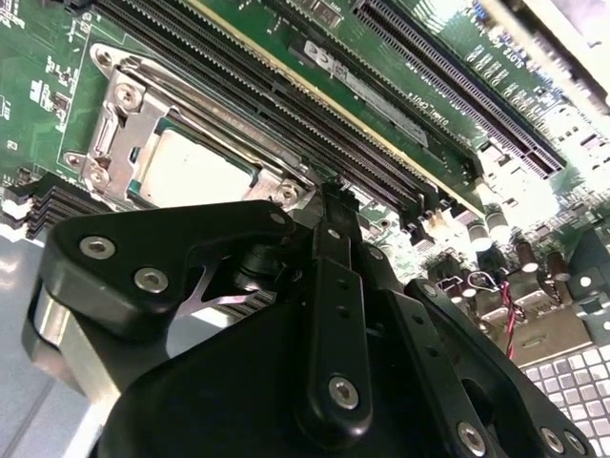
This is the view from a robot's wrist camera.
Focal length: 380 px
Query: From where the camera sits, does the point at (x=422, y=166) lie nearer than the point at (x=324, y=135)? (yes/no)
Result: Yes
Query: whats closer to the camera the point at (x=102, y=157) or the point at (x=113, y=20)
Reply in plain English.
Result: That would be the point at (x=113, y=20).
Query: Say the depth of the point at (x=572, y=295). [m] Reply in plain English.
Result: It's roughly 0.165 m from the lens.
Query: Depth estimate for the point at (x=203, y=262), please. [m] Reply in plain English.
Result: Maybe 0.092 m.
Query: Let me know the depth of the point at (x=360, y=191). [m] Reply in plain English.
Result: Estimated at 0.158 m.
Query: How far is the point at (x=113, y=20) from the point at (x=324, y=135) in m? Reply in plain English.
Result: That's roughly 0.077 m.
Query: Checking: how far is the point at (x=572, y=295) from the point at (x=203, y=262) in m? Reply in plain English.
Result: Best guess: 0.162 m.
